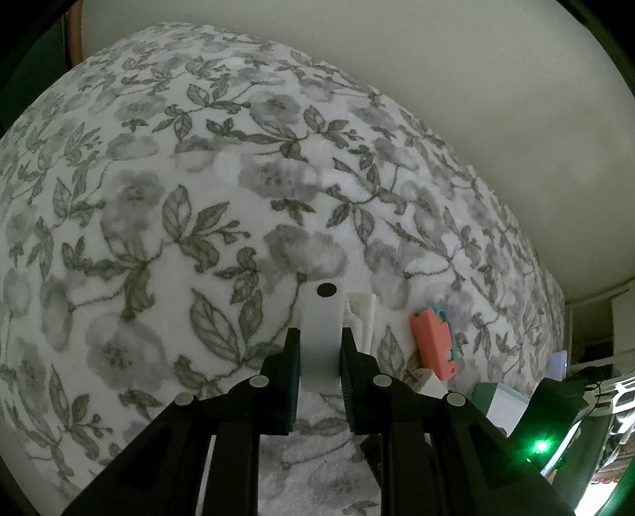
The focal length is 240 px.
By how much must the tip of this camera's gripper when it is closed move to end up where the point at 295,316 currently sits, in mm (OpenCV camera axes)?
(-15, -2, 49)

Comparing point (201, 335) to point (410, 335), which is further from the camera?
point (410, 335)

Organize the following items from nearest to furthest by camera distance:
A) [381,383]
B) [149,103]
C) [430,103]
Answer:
[381,383], [149,103], [430,103]

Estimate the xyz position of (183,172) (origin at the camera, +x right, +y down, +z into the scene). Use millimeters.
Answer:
(-114, -87, 175)

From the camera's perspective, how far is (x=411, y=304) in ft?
0.709

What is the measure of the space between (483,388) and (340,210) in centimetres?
25.1

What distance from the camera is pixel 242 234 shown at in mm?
183

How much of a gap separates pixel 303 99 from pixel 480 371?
0.402m

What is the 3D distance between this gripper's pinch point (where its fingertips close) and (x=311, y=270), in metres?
0.073

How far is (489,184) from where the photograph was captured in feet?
1.227

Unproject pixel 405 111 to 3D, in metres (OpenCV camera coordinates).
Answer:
(0.146, -0.266, 0.319)

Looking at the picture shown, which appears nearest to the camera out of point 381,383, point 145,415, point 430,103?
point 381,383

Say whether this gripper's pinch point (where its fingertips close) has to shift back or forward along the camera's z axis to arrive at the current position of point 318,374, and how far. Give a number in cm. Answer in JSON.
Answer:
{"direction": "back", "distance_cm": 2.4}

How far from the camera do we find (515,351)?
0.850 feet

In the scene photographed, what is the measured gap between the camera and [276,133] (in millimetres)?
223

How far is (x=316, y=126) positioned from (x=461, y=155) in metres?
0.278

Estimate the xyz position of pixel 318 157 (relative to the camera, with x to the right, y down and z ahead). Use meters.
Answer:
(0.002, -0.117, 0.229)

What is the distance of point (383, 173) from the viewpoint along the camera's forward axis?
0.822 ft

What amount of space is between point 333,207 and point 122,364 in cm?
21.7

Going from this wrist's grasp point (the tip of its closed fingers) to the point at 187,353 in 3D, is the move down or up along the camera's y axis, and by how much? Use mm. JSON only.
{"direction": "down", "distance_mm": 21}

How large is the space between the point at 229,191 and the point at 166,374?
0.152 m

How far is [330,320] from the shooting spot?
4.35 inches

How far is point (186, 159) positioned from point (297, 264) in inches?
5.37

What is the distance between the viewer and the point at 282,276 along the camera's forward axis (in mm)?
185

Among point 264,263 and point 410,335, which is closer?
point 264,263

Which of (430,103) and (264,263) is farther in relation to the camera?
(430,103)

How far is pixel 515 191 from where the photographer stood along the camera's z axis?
0.352 meters
